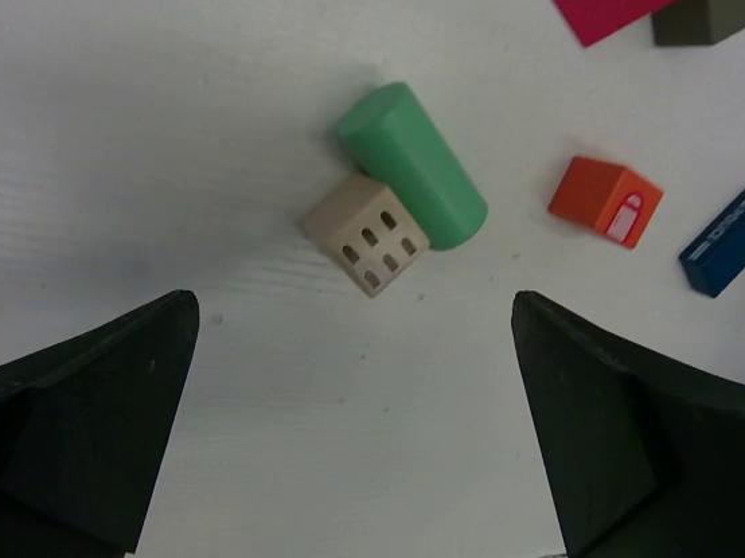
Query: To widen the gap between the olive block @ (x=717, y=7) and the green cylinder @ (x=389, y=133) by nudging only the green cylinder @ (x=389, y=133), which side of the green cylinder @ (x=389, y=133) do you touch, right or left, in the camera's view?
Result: Right
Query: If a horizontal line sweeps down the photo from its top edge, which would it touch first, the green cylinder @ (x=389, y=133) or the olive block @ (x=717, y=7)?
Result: The olive block
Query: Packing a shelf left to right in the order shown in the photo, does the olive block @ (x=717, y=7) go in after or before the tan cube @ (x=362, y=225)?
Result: After
